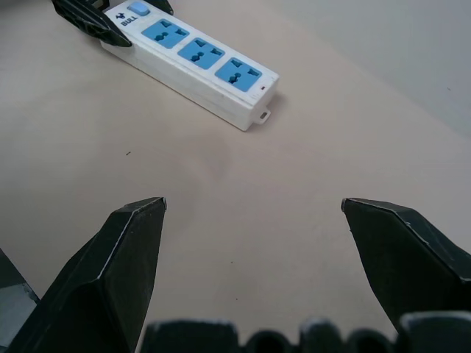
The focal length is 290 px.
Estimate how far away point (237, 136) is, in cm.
27.8
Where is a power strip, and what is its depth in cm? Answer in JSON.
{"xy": [207, 71], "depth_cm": 26.5}
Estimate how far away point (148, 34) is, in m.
0.275
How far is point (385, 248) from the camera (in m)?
0.077
